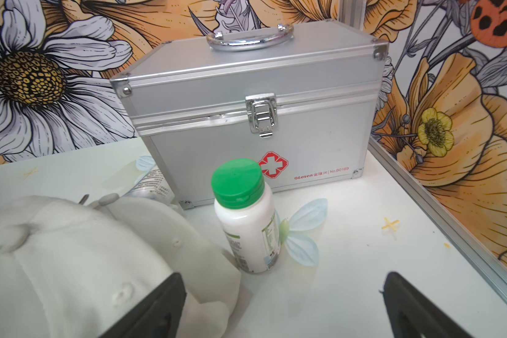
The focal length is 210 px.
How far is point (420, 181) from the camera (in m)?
0.317
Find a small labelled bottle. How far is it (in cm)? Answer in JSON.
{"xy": [245, 208], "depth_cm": 16.0}
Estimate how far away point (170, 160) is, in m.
0.231
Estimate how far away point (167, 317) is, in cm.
8.0
